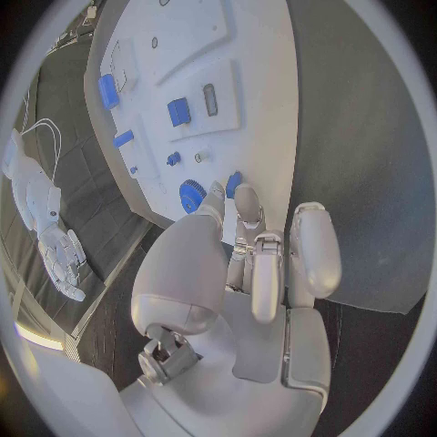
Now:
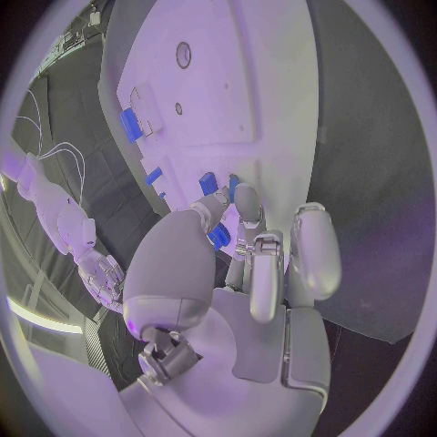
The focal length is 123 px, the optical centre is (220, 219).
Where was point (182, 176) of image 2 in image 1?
[153, 132]
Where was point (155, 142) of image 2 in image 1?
[129, 104]
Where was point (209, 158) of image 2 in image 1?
[182, 84]
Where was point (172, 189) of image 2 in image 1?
[143, 156]
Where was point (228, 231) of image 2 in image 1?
[206, 194]
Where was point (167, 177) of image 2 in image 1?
[138, 138]
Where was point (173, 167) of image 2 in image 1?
[145, 126]
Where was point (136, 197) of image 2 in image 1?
[115, 201]
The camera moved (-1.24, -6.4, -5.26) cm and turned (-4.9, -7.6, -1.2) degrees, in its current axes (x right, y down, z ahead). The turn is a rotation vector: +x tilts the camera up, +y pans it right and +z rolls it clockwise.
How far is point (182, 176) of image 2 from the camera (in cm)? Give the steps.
In image 1: (153, 132)
Lens distortion: too large to triangulate
Depth by eye: about 21.9 cm
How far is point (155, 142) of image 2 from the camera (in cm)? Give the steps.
In image 1: (129, 104)
Lens distortion: too large to triangulate
Depth by eye: about 21.4 cm
